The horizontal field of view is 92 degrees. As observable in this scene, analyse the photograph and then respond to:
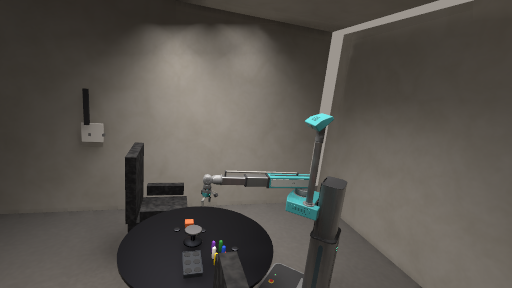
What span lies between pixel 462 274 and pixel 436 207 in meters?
0.649

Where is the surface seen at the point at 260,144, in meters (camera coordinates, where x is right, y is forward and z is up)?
(0.075, 4.171, -0.008)

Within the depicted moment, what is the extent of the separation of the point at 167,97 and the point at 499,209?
3870 millimetres

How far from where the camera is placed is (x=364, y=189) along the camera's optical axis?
12.289ft

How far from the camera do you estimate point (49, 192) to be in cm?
342.9

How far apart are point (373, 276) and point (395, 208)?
2.890ft

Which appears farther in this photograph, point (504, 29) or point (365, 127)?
point (365, 127)

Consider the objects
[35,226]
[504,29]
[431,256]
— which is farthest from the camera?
[35,226]

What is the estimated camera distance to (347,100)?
4191 millimetres

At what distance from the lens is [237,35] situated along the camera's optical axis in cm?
364.8

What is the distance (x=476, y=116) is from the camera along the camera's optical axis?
2384 millimetres

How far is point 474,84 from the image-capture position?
2.410 m

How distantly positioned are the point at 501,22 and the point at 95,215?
5.086 metres

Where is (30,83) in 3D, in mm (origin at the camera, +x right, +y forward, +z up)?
(-2773, 3079, 744)

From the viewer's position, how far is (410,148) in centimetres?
304.0

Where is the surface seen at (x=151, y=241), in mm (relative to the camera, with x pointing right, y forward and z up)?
(-804, 1925, -750)

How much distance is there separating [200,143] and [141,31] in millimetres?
1708

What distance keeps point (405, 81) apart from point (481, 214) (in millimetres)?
1669

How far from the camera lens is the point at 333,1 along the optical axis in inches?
107.84

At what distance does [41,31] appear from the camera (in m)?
2.989

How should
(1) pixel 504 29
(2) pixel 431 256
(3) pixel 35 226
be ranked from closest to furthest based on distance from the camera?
1. (1) pixel 504 29
2. (2) pixel 431 256
3. (3) pixel 35 226

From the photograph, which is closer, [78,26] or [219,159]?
[78,26]

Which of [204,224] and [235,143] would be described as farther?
[235,143]
